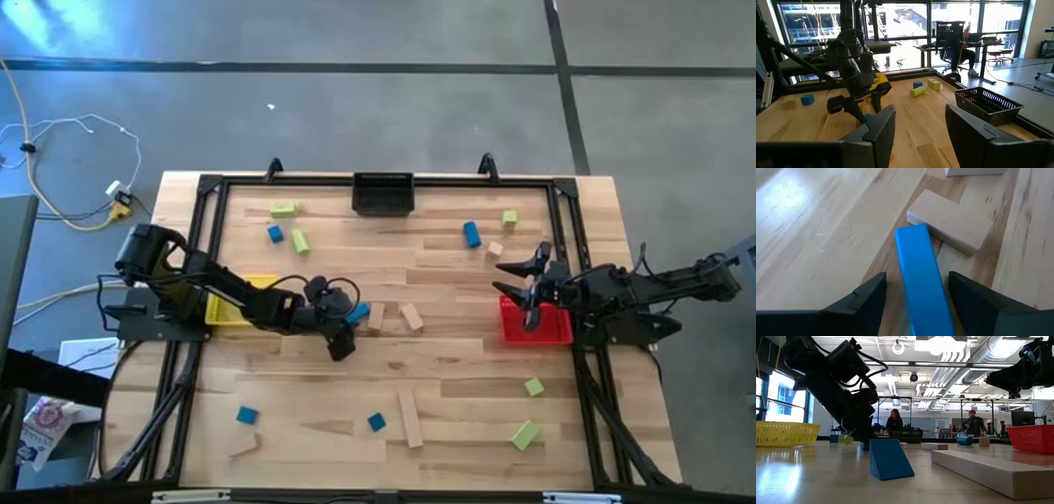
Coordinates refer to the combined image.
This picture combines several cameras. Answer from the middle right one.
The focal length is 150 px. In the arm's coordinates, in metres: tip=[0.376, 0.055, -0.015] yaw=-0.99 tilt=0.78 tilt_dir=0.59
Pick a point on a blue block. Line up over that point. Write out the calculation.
Blue block: pixel (922, 280)
Going straight down, the gripper lands at: (919, 279)
Gap right in the picture ≈ 0.001 m
Gap up in the picture ≈ -0.004 m
Picture right, in the arm's axes = (cos(yaw), sin(yaw)) = (cos(-0.99), sin(-0.99)) = (0.549, -0.836)
Picture up, in the arm's axes = (-sin(yaw), cos(yaw)) = (0.836, 0.549)
Move = gap right × picture right + gap up × picture up = 0.001 × (0.549, -0.836) + (-0.004) × (0.836, 0.549) = (-0.003, -0.003) m
New position = tip + move = (0.376, 0.055) + (-0.003, -0.003) = (0.373, 0.052) m
Distance to move = √((-0.003)² + (-0.003)²) = 0.004 m
Lined up before the move (within 0.02 m)? 0.004 < 0.02, so yes
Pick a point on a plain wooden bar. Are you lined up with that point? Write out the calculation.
Plain wooden bar: pixel (949, 226)
Going straight down, the gripper lands at: (919, 279)
Gap right in the picture ≈ 0.024 m
Gap up in the picture ≈ 0.038 m
Picture right, in the arm's axes = (cos(yaw), sin(yaw)) = (cos(-0.99), sin(-0.99)) = (0.549, -0.836)
Picture up, in the arm's axes = (-sin(yaw), cos(yaw)) = (0.836, 0.549)
Move = gap right × picture right + gap up × picture up = 0.024 × (0.549, -0.836) + 0.038 × (0.836, 0.549) = (0.045, 0.001) m
New position = tip + move = (0.376, 0.055) + (0.045, 0.001) = (0.421, 0.056) m
Distance to move = √(0.045² + 0.001²) = 0.045 m
Lined up (within 0.02 m)? 0.045 ≥ 0.02, so no
